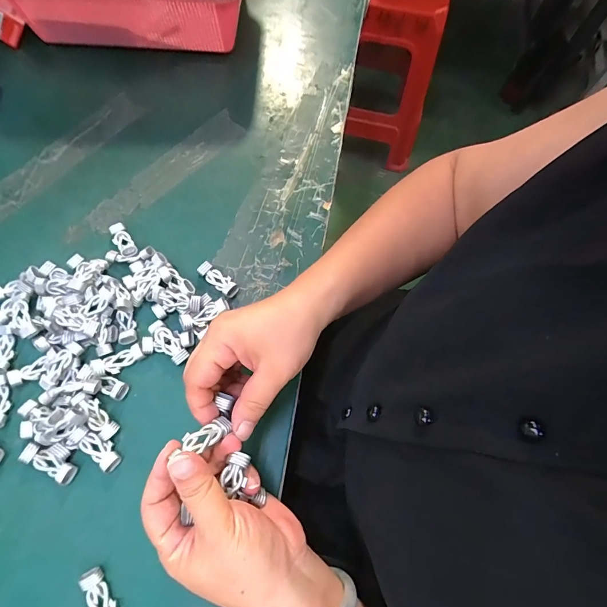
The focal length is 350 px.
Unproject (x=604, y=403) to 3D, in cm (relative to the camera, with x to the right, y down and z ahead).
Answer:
(13.0, 4.4, 15.4)

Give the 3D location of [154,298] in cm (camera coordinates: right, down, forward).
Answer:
(-13.6, -0.3, 31.7)

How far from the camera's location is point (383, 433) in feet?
0.71

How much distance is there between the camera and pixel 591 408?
0.16 metres

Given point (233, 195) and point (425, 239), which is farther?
point (233, 195)

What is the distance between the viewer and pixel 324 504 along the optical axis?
0.31 meters

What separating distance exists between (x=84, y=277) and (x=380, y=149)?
1.18 m

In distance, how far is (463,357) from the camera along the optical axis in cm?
19.6

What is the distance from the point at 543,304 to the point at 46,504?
0.36 m

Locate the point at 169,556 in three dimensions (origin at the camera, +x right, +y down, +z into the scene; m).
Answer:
(-0.081, 0.152, 0.203)

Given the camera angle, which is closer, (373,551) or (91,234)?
(373,551)

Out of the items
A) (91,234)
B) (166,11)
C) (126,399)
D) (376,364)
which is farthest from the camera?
(166,11)

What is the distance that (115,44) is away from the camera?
44.4cm

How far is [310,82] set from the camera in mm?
449

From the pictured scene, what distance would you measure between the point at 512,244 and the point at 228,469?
0.22m

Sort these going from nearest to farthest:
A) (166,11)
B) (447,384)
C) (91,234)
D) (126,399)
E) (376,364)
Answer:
(447,384) < (376,364) < (126,399) < (91,234) < (166,11)

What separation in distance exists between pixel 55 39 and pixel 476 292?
0.56 m

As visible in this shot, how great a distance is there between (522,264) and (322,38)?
44.8cm

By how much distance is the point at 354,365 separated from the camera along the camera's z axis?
37.4cm

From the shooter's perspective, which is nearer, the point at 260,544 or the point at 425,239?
the point at 260,544

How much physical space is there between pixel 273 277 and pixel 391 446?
0.642 feet

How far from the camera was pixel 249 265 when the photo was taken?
1.152 feet

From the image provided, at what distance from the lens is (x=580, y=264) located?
174 mm
